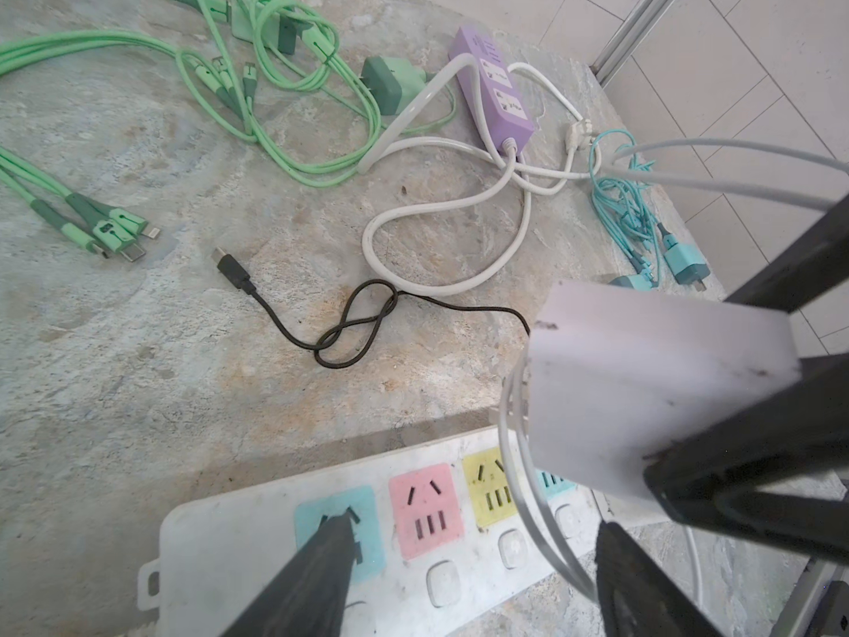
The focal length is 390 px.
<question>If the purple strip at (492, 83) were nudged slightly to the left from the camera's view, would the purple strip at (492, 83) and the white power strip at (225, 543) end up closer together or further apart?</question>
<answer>Closer together</answer>
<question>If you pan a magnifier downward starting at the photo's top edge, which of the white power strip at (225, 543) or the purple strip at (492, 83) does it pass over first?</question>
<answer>The purple strip</answer>
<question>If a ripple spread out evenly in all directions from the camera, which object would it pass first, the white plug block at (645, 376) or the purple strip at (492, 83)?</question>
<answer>The white plug block</answer>
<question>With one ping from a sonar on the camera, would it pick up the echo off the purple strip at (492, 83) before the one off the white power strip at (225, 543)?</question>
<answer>No</answer>
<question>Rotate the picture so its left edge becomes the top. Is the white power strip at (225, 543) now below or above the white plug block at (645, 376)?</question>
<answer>Above</answer>
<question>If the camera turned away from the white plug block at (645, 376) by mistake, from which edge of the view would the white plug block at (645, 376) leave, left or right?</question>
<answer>Right</answer>
